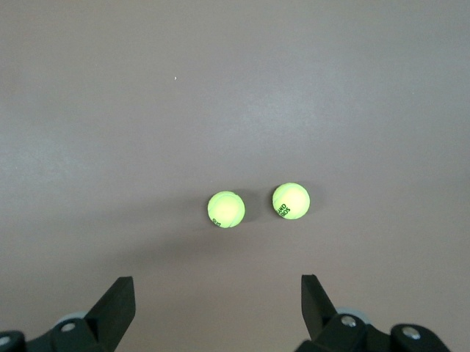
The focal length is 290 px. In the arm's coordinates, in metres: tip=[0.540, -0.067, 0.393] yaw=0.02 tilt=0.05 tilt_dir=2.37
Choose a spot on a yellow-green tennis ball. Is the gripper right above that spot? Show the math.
Yellow-green tennis ball: pixel (225, 207)
Where the gripper would land: (236, 194)
Offset right in the picture ≈ -0.018 m
Offset up in the picture ≈ -0.021 m
Picture right, in the arm's axes = (cos(yaw), sin(yaw)) = (cos(0.02), sin(0.02)) = (1.000, 0.020)
Picture up, in the arm's axes = (-sin(yaw), cos(yaw)) = (-0.020, 1.000)
Move = offset right × picture right + offset up × picture up = -0.018 × (1.000, 0.020) + (-0.021) × (-0.020, 1.000) = (-0.018, -0.021) m
New position = tip + move = (0.540, -0.067) + (-0.018, -0.021) = (0.522, -0.088) m
Length of the move = √((-0.018)² + (-0.021)²) = 0.028 m
Lined up (within 0.02 m)? 0.028 ≥ 0.02, so no
